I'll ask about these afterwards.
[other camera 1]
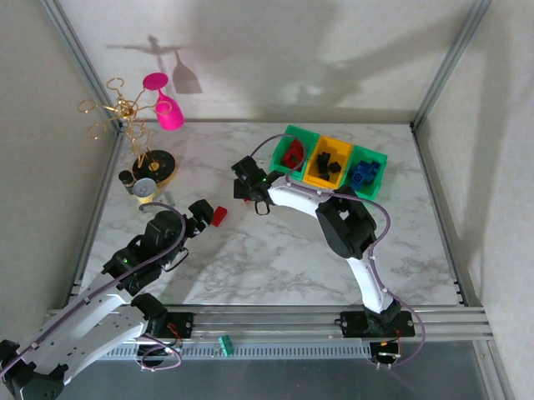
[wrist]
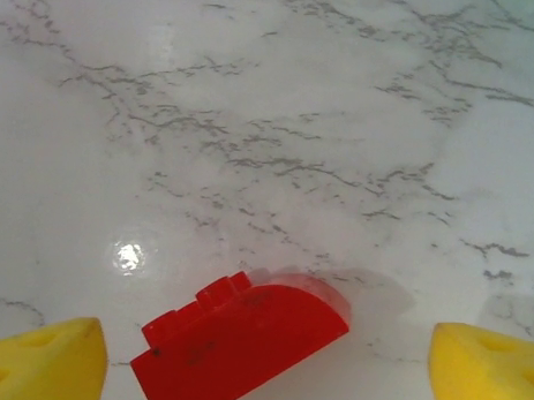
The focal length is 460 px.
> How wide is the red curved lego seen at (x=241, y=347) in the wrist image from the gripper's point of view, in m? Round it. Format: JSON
{"answer_m": 0.03}
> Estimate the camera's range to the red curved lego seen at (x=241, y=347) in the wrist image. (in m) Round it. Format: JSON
{"answer_m": 0.11}
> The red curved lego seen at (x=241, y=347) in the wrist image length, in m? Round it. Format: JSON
{"answer_m": 0.05}
